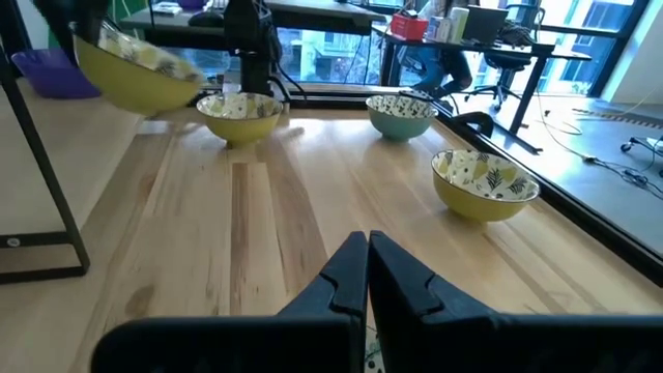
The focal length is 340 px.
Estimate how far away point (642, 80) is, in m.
4.207
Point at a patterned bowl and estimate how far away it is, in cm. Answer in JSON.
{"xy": [254, 109], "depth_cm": 54.1}
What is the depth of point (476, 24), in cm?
233.6
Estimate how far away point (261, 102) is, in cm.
54.0
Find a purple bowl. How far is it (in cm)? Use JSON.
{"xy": [58, 82], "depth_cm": 44.7}
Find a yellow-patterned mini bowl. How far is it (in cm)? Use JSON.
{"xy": [148, 81], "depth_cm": 31.7}
